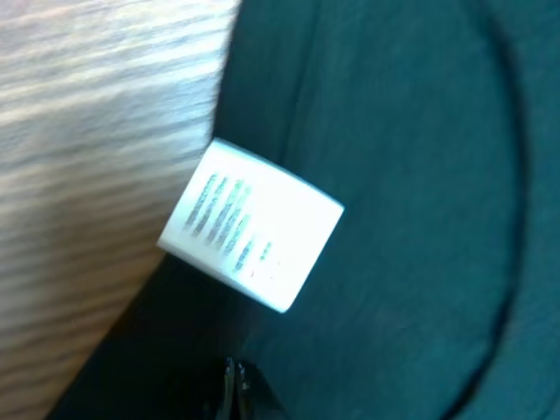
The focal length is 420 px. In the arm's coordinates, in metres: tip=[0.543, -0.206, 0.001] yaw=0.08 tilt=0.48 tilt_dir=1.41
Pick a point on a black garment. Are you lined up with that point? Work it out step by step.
Black garment: pixel (449, 109)
Going straight down, the gripper lands at: (229, 370)
Offset right in the picture ≈ 0.055 m
Offset up in the picture ≈ 0.066 m
Picture right, in the arm's axes = (cos(yaw), sin(yaw)) = (cos(0.08), sin(0.08)) = (0.997, 0.080)
Picture up, in the arm's axes = (-sin(yaw), cos(yaw)) = (-0.080, 0.997)
Move = offset right × picture right + offset up × picture up = 0.055 × (0.997, 0.080) + 0.066 × (-0.080, 0.997) = (0.050, 0.070) m
New position = tip + move = (0.543, -0.206) + (0.050, 0.070) = (0.593, -0.136) m
Distance to move = √(0.050² + 0.070²) = 0.086 m
Lined up (within 0.02 m)? 0.086 ≥ 0.02, so no
